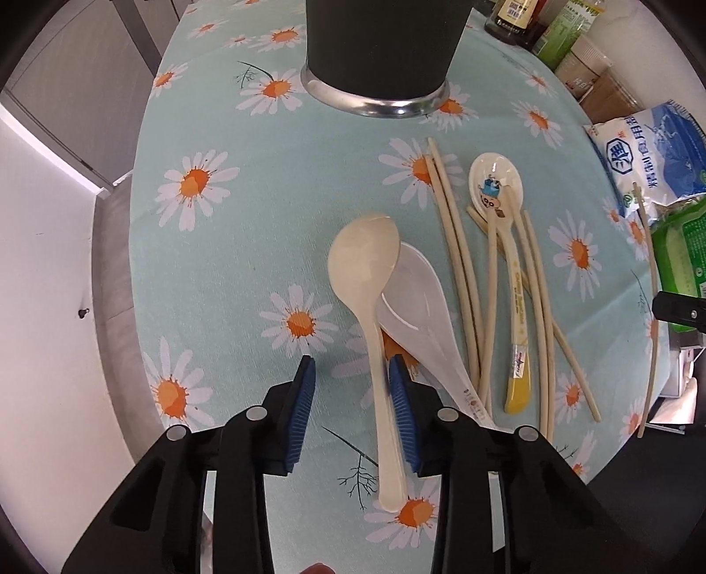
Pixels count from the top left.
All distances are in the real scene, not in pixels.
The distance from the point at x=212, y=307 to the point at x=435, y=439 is 12.4 cm.
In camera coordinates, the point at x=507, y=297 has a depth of 14.3 cm.
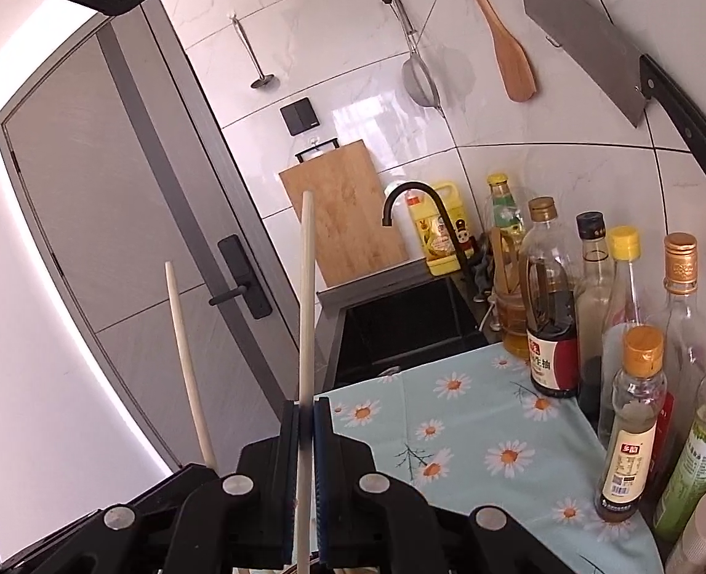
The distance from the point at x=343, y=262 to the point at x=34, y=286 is 123.5 cm.
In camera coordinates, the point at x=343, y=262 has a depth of 109.1 cm.
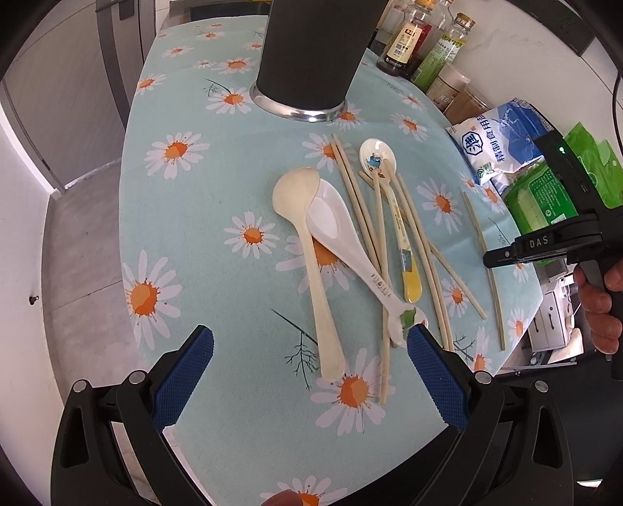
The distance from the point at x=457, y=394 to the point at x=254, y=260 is 14.2 cm.
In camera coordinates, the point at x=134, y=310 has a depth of 12.8 cm.
